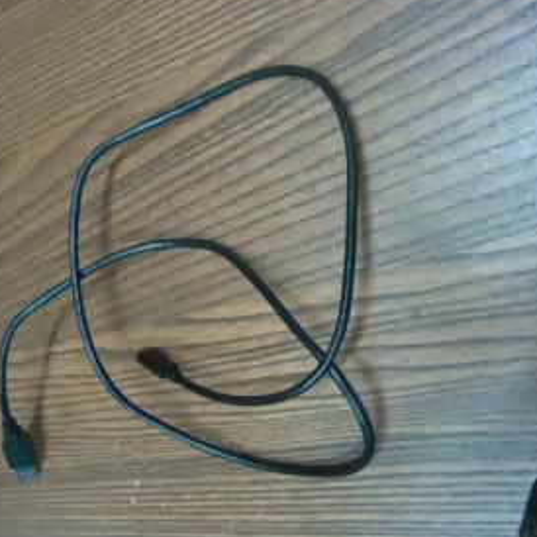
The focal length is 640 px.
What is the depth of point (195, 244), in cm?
32.2
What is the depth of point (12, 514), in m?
0.40
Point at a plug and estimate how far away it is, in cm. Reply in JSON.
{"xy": [18, 443], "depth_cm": 37.7}
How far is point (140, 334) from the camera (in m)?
0.34
